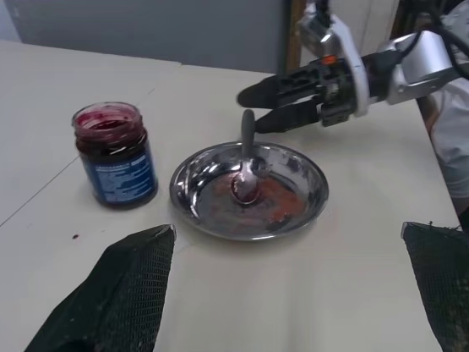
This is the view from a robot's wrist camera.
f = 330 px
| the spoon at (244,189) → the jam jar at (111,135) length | 12 cm. |
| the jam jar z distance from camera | 25 cm. |
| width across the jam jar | 5 cm. |
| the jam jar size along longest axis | 9 cm. |
